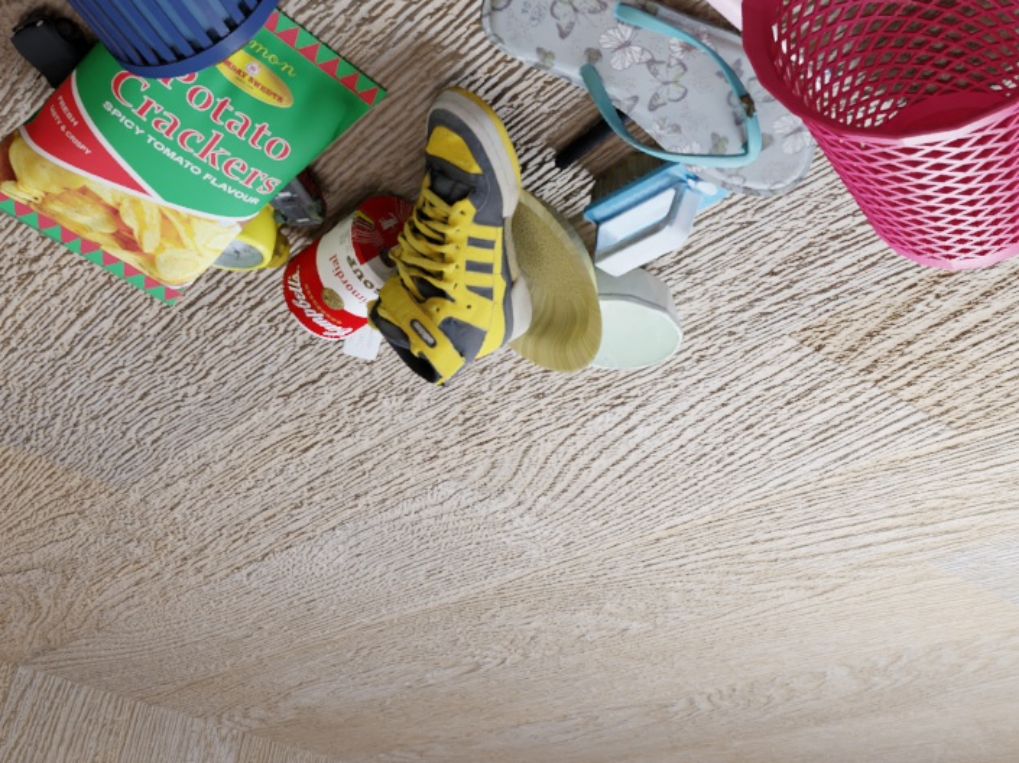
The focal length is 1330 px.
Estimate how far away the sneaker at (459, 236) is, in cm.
99.6
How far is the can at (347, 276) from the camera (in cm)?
111.2
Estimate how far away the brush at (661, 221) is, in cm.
98.5
